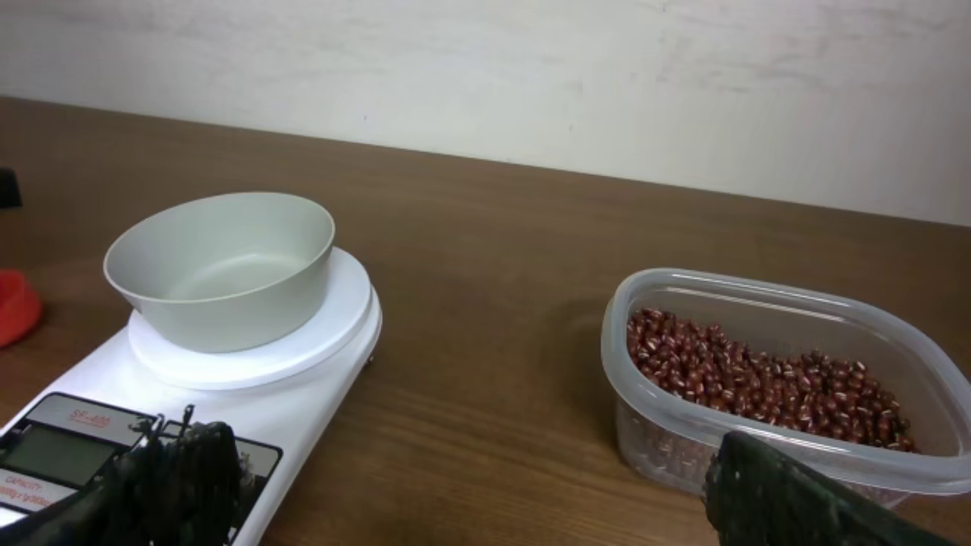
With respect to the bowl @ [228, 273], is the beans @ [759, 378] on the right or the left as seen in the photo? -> right
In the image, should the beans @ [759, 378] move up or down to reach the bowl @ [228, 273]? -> up
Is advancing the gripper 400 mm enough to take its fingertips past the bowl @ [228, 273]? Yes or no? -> yes
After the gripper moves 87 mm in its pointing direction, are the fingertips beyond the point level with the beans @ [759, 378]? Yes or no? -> no
